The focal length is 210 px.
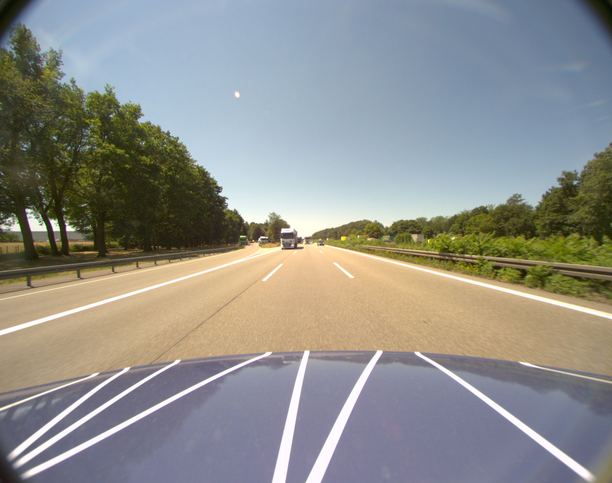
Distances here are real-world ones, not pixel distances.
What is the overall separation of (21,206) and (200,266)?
23493 millimetres

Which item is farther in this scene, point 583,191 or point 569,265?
point 583,191

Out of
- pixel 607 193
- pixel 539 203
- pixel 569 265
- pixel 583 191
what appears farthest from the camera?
pixel 539 203

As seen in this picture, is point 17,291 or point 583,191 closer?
point 17,291

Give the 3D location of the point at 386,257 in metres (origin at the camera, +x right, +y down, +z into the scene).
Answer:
(6.57, 1.12, 17.86)

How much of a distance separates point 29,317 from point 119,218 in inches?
1234

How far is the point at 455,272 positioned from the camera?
9.49m

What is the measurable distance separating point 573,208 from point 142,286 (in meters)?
68.6

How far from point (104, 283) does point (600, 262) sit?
59.0ft

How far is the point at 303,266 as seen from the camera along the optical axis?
13.4 metres

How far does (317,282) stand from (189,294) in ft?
14.9

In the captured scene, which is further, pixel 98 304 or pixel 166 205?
pixel 166 205

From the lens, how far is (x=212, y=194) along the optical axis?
54.1 metres

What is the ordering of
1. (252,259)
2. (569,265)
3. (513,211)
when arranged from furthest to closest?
(513,211) → (252,259) → (569,265)

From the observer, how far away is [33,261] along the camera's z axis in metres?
22.4

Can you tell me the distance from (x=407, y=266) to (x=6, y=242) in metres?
50.5

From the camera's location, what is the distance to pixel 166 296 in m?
7.04

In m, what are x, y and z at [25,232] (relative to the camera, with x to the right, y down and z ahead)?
(-29.29, -1.19, 22.36)

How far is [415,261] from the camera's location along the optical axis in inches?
520

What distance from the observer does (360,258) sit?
1745 centimetres

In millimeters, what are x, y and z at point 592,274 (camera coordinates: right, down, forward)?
(6849, 745, 5156)

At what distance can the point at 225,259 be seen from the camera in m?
21.6

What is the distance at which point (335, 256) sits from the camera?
66.3 ft
